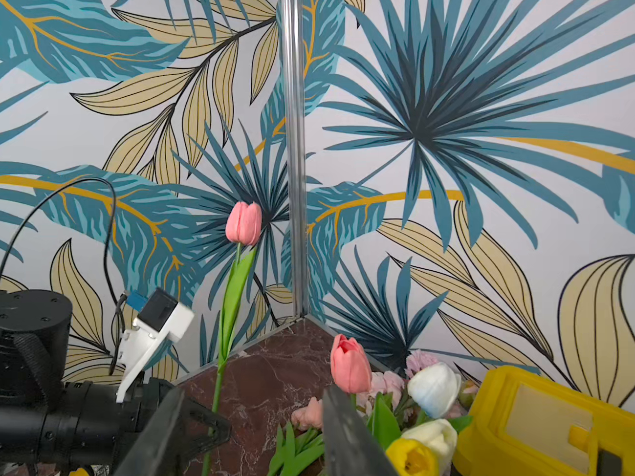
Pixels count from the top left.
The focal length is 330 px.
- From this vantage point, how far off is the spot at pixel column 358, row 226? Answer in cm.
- 76.8 cm
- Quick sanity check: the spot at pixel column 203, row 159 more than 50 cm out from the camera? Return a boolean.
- True
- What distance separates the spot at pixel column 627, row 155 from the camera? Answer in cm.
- 45.9 cm
